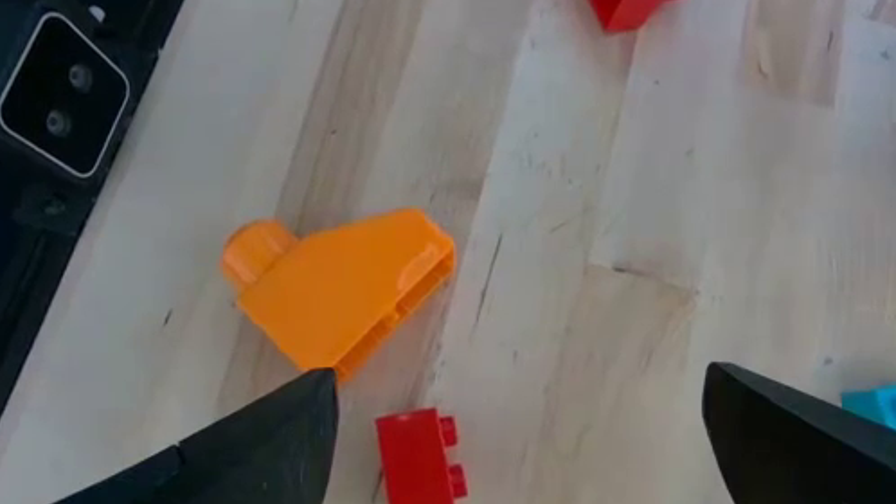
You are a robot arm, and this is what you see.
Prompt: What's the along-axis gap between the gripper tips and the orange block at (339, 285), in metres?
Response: 0.080 metres

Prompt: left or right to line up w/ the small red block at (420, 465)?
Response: left

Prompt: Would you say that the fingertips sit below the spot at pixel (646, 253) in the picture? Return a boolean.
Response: true

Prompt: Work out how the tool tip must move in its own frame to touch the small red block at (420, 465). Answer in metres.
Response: 0.028 metres left, 0.053 metres down, 0.052 metres forward

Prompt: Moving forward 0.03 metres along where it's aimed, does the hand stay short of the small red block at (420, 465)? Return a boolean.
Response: true

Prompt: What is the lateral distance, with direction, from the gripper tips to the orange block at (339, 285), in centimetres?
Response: 5.5 centimetres left

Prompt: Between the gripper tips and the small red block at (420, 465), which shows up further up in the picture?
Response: the gripper tips

